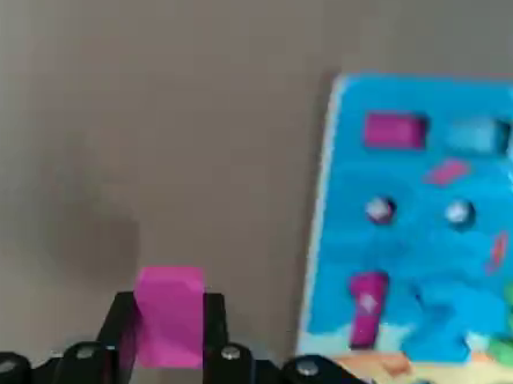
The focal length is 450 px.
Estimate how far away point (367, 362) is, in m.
0.20
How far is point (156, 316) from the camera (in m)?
0.15
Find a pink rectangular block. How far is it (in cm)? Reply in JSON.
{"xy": [168, 293], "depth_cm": 15.0}
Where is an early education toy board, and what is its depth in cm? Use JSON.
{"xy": [433, 297], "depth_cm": 19.5}
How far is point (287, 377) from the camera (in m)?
0.10
